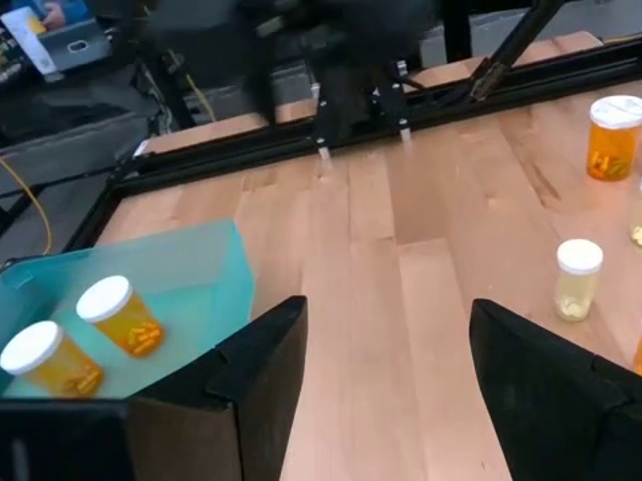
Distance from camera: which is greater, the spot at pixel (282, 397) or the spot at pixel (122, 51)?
the spot at pixel (122, 51)
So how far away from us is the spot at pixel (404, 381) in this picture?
12.2 inches
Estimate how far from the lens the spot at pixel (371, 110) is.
22.1 inches
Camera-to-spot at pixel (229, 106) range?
126.8 inches
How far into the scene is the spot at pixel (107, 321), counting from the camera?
14.5 inches
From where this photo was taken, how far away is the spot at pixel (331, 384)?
12.9 inches
